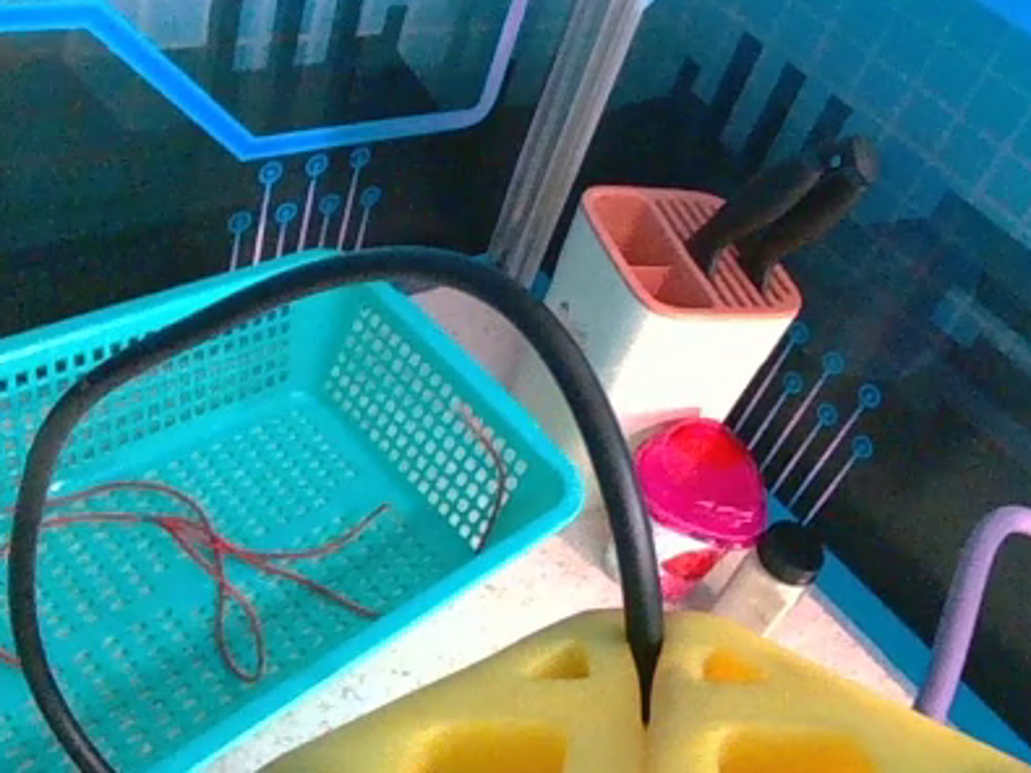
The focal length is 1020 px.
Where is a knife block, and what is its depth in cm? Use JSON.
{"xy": [674, 340], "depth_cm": 63.3}
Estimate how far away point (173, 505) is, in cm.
62.1
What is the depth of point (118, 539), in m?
0.592
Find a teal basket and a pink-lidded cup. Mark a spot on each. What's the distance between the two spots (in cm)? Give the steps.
Teal basket: at (327, 408), depth ≈ 71.8 cm
Pink-lidded cup: at (698, 473), depth ≈ 65.3 cm
Gap in the image plane ≈ 26.0 cm
Depth gap = 71.8 − 65.3 = 6.5 cm
Total distance = √(gap in the image plane² + depth gap²) = √(26.0² + 6.5²) = 26.8 cm
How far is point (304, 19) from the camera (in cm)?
64.1
